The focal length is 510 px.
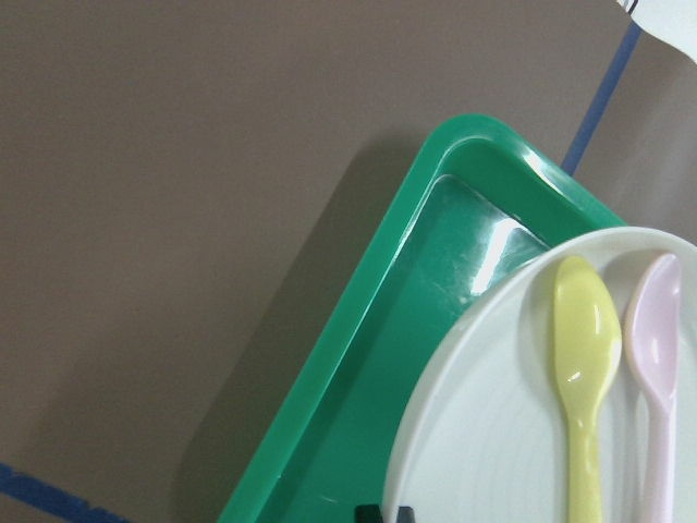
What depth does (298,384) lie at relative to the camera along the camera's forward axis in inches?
8.42

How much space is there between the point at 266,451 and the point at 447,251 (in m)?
0.139

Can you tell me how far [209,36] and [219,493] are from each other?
0.211 metres

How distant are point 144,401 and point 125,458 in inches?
0.97

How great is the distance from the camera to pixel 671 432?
0.191 meters

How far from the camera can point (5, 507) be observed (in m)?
0.201

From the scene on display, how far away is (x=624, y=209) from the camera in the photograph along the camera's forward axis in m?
0.327

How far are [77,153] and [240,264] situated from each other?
8.3cm

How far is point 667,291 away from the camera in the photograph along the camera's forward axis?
0.188m

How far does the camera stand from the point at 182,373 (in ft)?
0.744

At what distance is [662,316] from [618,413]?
0.130 ft

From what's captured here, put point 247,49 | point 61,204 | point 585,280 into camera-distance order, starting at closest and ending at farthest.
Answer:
point 585,280
point 61,204
point 247,49

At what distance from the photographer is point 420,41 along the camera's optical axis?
0.278 metres

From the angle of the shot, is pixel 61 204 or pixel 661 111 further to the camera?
pixel 661 111

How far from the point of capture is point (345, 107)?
0.260 m

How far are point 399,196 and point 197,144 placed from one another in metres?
0.096

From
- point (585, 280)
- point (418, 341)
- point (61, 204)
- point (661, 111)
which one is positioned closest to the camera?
point (585, 280)

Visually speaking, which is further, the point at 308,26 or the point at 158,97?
the point at 308,26

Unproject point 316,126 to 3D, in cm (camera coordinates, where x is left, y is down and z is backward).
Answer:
(1.6, -6.9, -25.4)

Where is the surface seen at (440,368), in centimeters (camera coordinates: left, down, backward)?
(-2.9, 3.3, -15.8)

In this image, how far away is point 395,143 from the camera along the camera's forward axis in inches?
10.60

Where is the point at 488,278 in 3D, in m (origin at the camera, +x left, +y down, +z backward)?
(-0.078, 0.008, -0.285)

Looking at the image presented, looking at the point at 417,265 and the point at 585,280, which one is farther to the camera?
the point at 417,265
